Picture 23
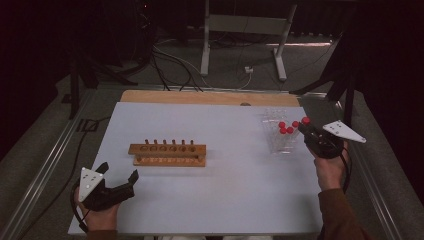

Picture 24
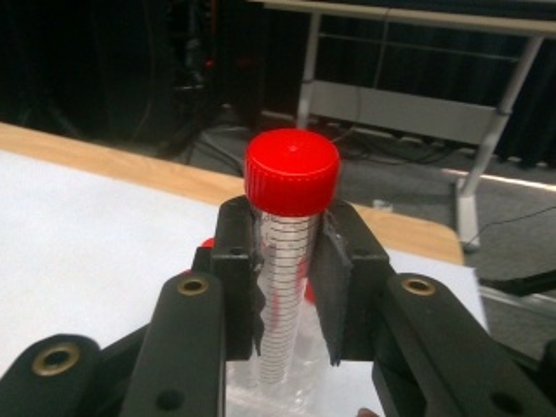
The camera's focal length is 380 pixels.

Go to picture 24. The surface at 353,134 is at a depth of 85 inches.
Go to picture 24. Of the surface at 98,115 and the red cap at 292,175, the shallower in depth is the red cap at 292,175.
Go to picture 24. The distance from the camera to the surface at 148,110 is 61 inches.
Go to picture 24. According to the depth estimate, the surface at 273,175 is 3 inches from the camera.
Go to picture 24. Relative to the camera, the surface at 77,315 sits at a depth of 11 inches.
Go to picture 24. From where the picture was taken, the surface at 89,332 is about 11 inches away.
